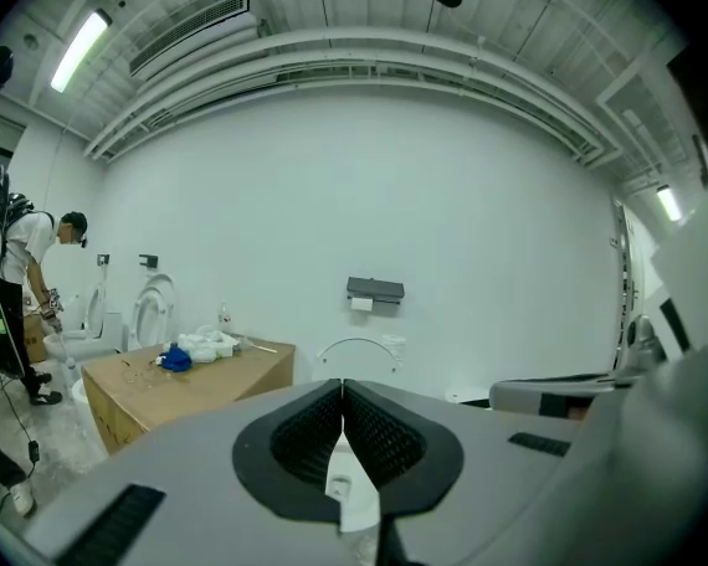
How far are the spot at [219, 335] and the spot at [326, 197] from each other?
Options: 177.7 cm | 95.2 cm
95.2 cm
Is the spot at [494, 283] more than 50 cm from where the picture was taken?
Options: No | Yes
Yes
Say whether the spot at [219, 335] is located less than 60 cm from the camera that shot this.
Options: No | Yes
No
So how far away from us is the spot at [290, 330] in this picture?
Options: 63.9 cm | 102.2 cm | 163.4 cm
102.2 cm
